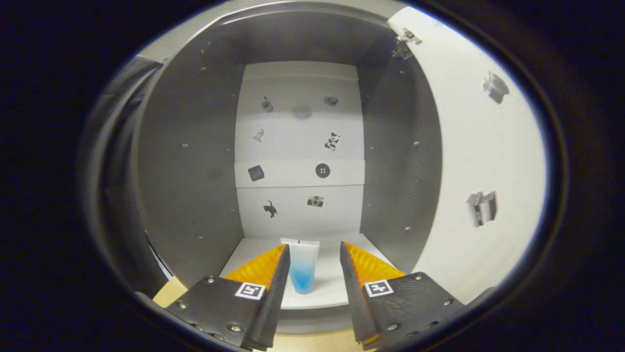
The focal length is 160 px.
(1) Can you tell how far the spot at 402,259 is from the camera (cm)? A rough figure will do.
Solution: Looks like 24 cm.
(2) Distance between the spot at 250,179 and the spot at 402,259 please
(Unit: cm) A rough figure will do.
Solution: Roughly 41 cm.
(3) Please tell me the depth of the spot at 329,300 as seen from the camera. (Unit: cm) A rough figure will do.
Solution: Depth: 19 cm.
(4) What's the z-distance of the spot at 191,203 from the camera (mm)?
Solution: I'd say 186 mm.
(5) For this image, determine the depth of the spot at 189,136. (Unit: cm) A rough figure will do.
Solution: Looks like 18 cm.
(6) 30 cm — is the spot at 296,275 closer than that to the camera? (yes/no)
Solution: yes
